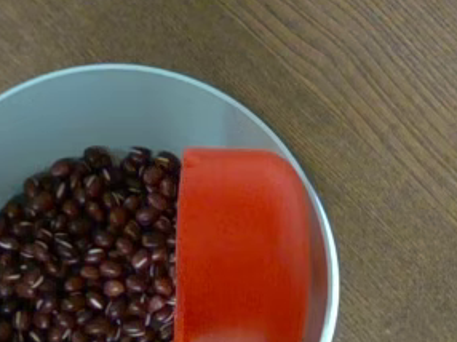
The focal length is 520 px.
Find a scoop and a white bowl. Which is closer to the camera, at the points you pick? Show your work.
Scoop: at (242, 208), depth ≈ 10.8 cm
White bowl: at (114, 106), depth ≈ 16.4 cm
Depths: 10.8 < 16.4
Closer: scoop
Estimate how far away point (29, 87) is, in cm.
14.6
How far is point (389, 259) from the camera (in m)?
0.231
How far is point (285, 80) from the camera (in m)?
0.244
